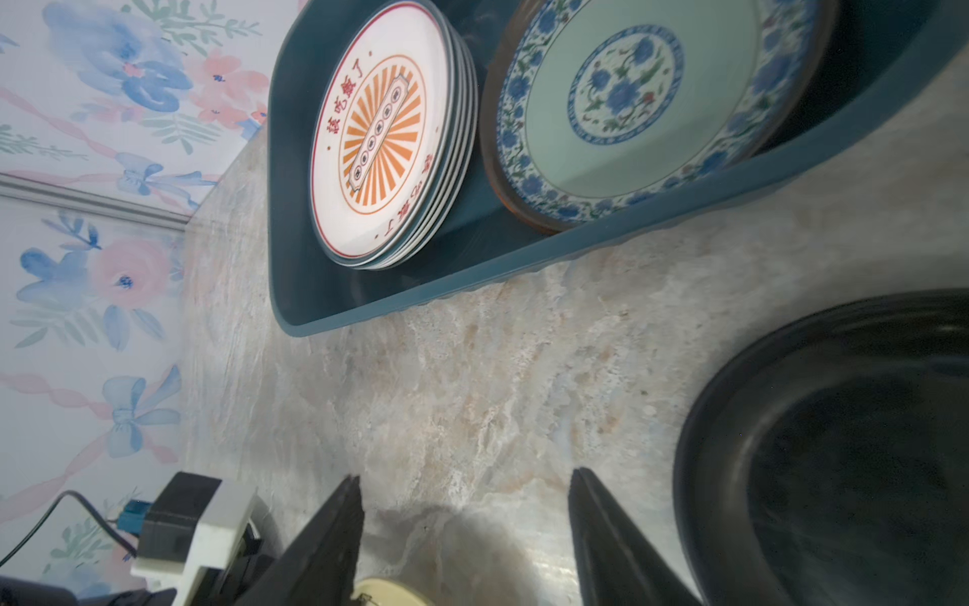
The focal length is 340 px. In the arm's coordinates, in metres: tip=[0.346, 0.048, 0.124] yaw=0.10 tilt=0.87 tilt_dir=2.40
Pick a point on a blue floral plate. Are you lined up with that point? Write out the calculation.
Blue floral plate: at (634, 93)
Where the gripper would land, going straight down: (595, 429)
Gap right in the image ~ 0.033 m
Gap up in the image ~ 0.158 m
Image right, in the arm's axes = (cos(yaw), sin(yaw)) = (cos(0.10), sin(0.10)) = (0.995, 0.100)
Image up, in the arm's axes = (-sin(yaw), cos(yaw)) = (-0.100, 0.995)
Move = gap right * image right + gap up * image up = 0.033 * (0.995, 0.100) + 0.158 * (-0.100, 0.995) = (0.017, 0.161) m
New position = tip + move = (0.346, 0.048) + (0.017, 0.161) = (0.363, 0.209) m
Length of the move = sqrt(0.017**2 + 0.161**2) = 0.162 m
Lined up (within 0.02 m)? 0.162 >= 0.02, so no
